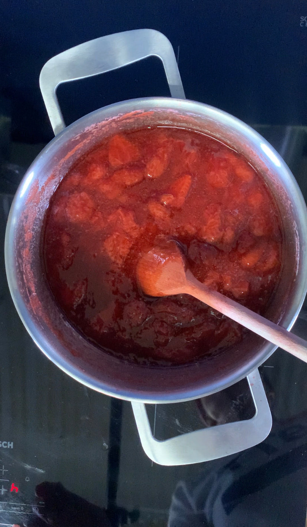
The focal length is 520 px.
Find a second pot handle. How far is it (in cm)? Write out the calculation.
Pixel: (104, 63)
Edge pixels: (39, 83), (171, 46)
Span in pixels = √((171 - 39)² + (83 - 46)²) = 137 px
Actual span ≈ 9.9 cm
Distance from the camera = focal length × actual span / span in pixels = 520 × 9.9 / 137 = 37.6 cm
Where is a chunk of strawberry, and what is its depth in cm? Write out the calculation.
Pixel: (212, 225)
Edge pixels: (210, 243), (213, 205)
Span in pixels = √((213 - 210)² + (243 - 205)²) = 38 px
Actual span ≈ 2.9 cm
Distance from the camera = focal length × actual span / span in pixels = 520 × 2.9 / 38 = 39.7 cm
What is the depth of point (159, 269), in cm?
37.1
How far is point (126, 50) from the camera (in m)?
0.375
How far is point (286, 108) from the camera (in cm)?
42.2
